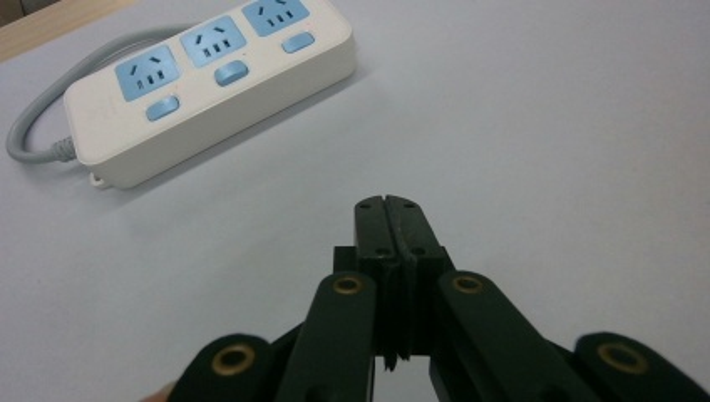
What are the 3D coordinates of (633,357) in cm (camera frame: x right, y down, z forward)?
(4.4, 2.4, 5.6)

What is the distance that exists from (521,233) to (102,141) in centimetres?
22.1

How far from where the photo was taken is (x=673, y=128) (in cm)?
19.5

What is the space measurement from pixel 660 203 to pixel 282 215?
0.190 metres

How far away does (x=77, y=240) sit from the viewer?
7.87 inches

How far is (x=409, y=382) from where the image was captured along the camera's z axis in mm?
152

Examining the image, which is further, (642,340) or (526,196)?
(526,196)

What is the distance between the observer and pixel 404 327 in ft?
0.265

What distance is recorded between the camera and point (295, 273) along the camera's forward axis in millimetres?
179

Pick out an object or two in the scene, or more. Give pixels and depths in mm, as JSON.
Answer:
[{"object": "power strip", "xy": [208, 82], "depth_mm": 202}]

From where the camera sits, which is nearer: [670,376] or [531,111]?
[670,376]

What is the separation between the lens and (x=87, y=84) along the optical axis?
0.212 meters

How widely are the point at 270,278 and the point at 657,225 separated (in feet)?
0.617

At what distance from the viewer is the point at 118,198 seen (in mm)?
210

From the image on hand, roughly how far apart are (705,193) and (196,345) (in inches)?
10.06

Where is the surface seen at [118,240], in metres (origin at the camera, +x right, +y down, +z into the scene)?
(-0.130, 0.021, 0.197)

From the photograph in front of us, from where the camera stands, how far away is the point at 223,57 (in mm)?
209

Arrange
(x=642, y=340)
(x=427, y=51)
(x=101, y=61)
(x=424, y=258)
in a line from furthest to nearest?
(x=101, y=61) → (x=427, y=51) → (x=642, y=340) → (x=424, y=258)
